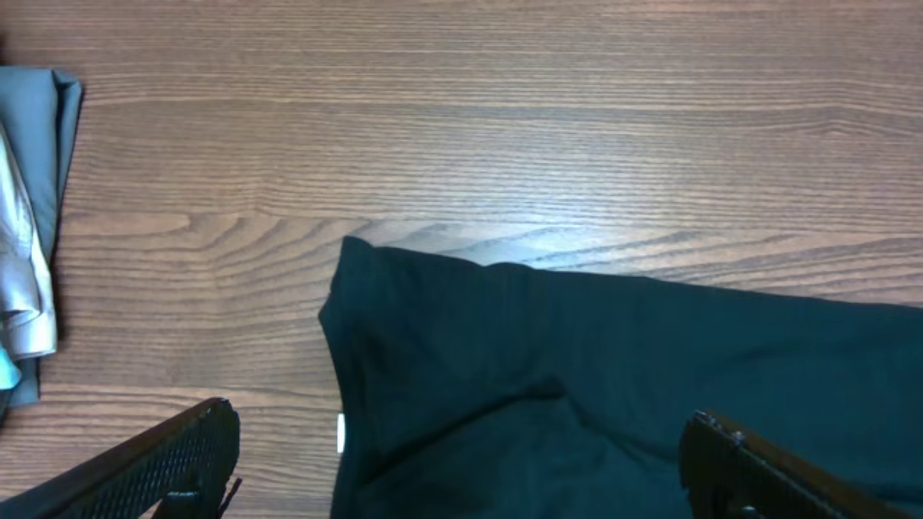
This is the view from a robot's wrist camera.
Prompt: Determine if the end effector, advanced 90 millimeters along its pointing direction, would still be short of the fabric at x=527, y=375.
Response: Yes

Prompt: To grab the fabric at x=527, y=375, do I steer left or right?
Response: Right

